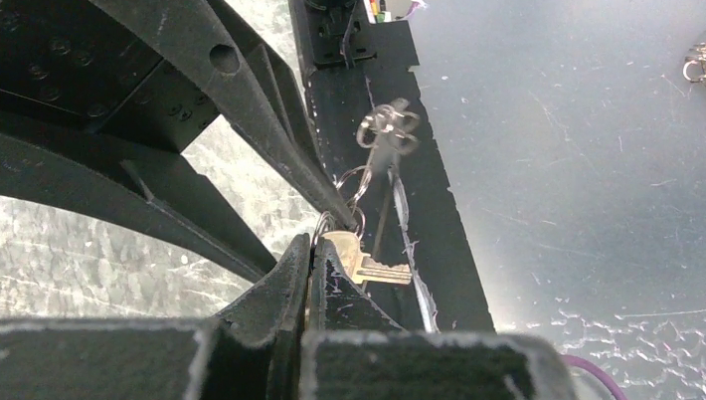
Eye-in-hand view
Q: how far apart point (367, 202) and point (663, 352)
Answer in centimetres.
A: 27.0 cm
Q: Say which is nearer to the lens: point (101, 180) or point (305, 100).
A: point (101, 180)
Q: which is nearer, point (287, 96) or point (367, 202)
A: point (287, 96)
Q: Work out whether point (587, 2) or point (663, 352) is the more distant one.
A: point (587, 2)
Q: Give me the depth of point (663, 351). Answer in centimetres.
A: 35.5 cm
